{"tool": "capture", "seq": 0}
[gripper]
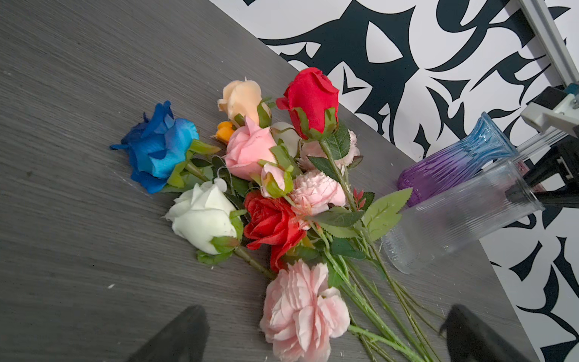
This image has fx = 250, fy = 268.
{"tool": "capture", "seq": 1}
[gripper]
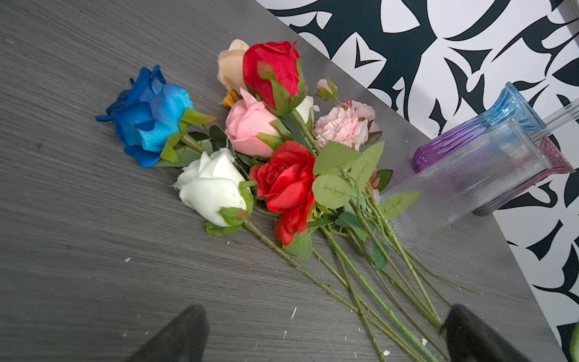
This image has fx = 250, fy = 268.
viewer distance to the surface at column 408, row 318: 294 mm
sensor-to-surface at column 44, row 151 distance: 196 mm
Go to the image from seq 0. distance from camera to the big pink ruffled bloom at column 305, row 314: 202 mm
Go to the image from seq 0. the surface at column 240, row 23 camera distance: 556 mm
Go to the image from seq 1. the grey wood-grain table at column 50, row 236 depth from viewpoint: 174 mm
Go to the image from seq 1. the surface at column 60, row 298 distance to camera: 163 mm
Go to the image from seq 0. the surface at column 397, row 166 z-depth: 630 mm
